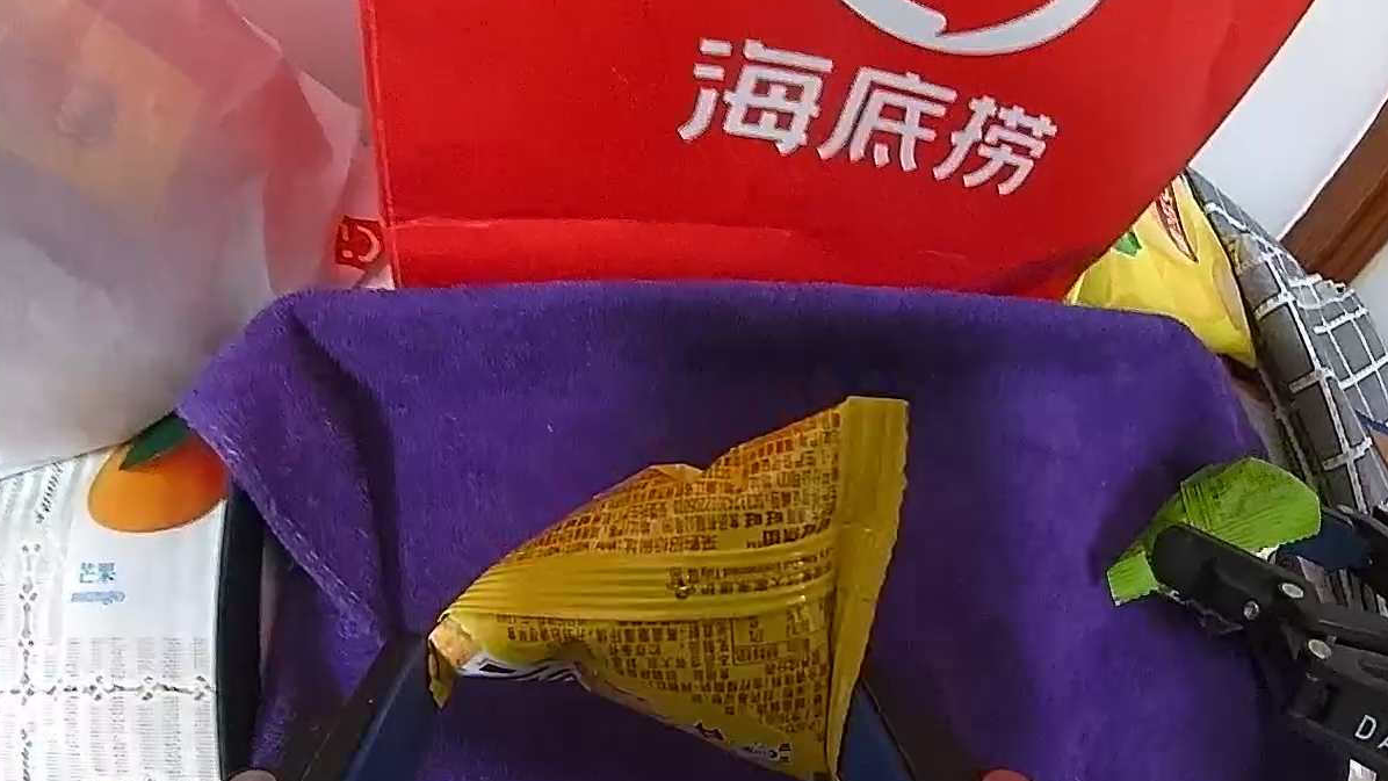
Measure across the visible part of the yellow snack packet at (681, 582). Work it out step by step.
Actual size ≈ 5.6 cm
Opposite edges: (509, 553), (876, 615)
Size in pixels = √((876 − 509)² + (615 − 553)²) = 372 px
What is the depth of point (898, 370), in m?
0.208
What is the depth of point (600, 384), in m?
0.187
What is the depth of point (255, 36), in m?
0.146
